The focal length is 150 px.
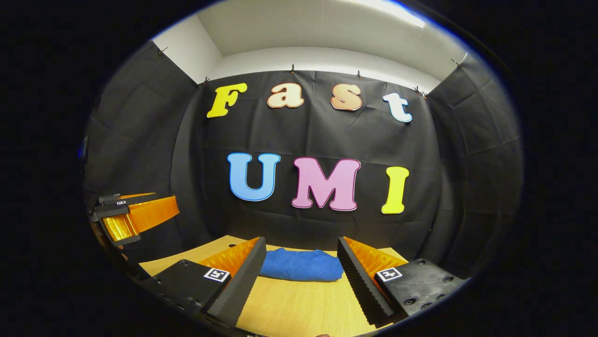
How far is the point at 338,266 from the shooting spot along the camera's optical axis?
60.7cm

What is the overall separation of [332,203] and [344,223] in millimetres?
159

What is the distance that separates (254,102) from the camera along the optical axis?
2.942 feet

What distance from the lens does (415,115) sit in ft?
2.665

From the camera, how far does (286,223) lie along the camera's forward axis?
2.779 ft

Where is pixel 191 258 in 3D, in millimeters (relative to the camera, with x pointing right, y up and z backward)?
(-559, -500, -483)

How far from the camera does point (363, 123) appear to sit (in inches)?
32.94

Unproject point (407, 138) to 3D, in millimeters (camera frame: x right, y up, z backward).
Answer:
(736, 259, -802)

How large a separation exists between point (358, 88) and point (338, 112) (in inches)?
12.63

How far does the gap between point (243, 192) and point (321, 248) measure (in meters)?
0.638

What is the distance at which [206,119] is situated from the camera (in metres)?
0.922

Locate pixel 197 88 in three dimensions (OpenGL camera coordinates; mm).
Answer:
(-866, 803, -834)

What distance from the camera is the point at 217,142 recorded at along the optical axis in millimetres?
898

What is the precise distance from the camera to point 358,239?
2.610 feet

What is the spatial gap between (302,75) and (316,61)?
38.1 cm

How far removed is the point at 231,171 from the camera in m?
0.882

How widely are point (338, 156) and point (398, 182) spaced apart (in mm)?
439

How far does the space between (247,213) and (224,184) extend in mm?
259
